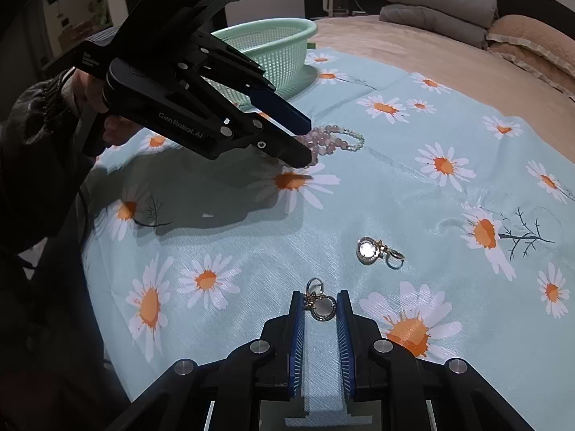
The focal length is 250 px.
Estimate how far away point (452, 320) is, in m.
0.11
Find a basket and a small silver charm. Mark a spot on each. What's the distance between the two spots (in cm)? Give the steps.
Basket: pixel (276, 42), depth ≈ 19.4 cm
Small silver charm: pixel (321, 305), depth ≈ 12.1 cm
Offset across the image ≈ 23.7 cm
Depth offset = 19.4 − 12.1 = 7.3 cm
Total distance = √(offset across the image² + depth offset²) = √(23.7² + 7.3²) = 24.8 cm
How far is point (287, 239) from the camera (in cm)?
14.5
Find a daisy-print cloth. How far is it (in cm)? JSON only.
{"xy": [519, 274], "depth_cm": 12.5}
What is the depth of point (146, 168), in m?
0.20
